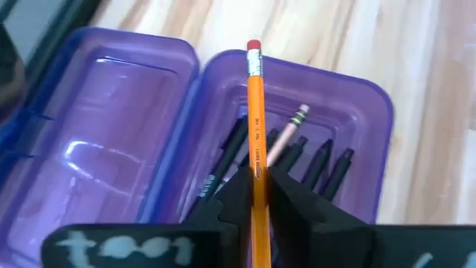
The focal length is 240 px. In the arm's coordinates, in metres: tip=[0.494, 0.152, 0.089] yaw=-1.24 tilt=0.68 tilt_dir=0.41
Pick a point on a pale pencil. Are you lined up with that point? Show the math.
Pale pencil: at (286, 134)
Going straight down, the gripper lands at: (260, 195)
Error right in the image ≈ 0.022 m
Error up in the image ≈ 0.044 m
Image right, in the arm's axes = (cos(yaw), sin(yaw)) = (cos(-1.24), sin(-1.24)) = (0.325, -0.946)
Image up, in the arm's axes = (-sin(yaw), cos(yaw)) = (0.946, 0.325)
Move = error right * image right + error up * image up = 0.022 * (0.325, -0.946) + 0.044 * (0.946, 0.325) = (0.049, -0.007) m
Goal = tip + move = (0.494, 0.152) + (0.049, -0.007) = (0.543, 0.145) m
Length of the move = sqrt(0.049^2 + (-0.007)^2) = 0.049 m
Lined up (within 0.02 m)? 0.049 >= 0.02, so no
